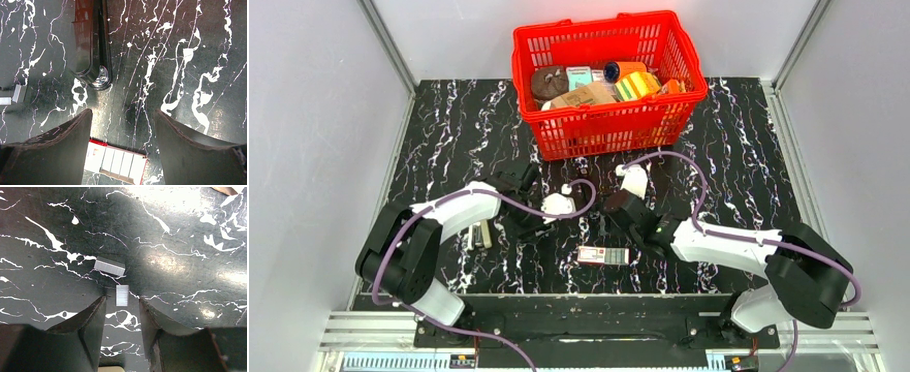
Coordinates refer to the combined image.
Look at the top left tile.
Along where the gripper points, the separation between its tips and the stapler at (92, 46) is 2 in.
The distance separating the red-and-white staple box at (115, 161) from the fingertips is 4 in.
